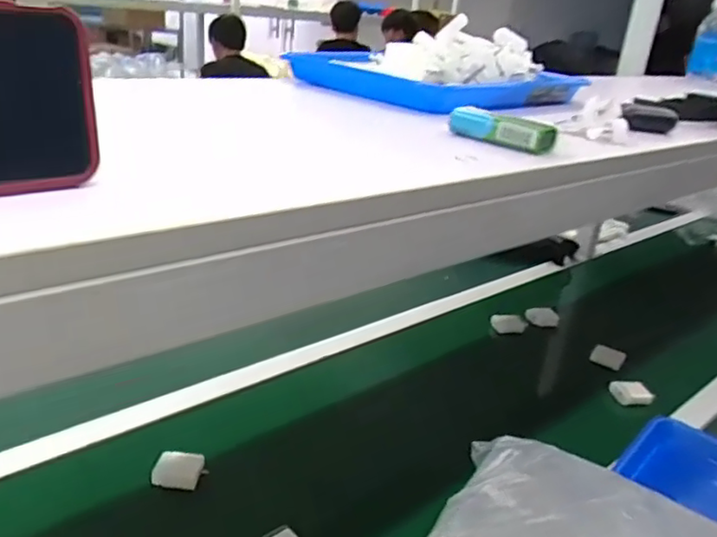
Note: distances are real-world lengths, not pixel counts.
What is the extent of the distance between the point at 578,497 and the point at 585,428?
2.004ft

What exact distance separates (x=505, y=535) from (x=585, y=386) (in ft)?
2.119

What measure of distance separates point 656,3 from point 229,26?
1.982m

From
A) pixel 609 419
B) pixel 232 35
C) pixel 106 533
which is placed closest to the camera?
pixel 106 533

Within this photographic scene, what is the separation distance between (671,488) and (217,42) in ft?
8.210

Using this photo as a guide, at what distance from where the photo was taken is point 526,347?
3.575 ft

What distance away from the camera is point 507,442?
1.930 feet

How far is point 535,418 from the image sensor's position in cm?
108.7

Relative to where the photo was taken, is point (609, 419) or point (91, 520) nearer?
point (91, 520)

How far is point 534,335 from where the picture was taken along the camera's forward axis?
3.579ft

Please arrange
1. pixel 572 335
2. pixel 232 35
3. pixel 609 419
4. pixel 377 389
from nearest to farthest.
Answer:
pixel 377 389
pixel 609 419
pixel 572 335
pixel 232 35

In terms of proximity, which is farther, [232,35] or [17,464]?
[232,35]

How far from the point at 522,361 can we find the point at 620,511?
0.663 metres

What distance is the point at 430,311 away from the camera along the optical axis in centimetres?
117.6

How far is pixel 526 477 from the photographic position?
479mm

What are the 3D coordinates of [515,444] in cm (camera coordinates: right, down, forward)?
(14.3, 16.0, 56.5)

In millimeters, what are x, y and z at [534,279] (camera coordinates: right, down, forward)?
(384, 24, 1356)

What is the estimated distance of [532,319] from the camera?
1.110 m

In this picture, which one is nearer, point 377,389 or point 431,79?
point 431,79

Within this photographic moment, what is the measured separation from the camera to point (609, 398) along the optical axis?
0.979 m

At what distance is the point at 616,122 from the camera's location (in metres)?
0.565

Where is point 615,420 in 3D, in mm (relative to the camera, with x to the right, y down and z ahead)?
(403, 238, 977)

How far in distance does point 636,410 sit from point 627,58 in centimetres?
78.2
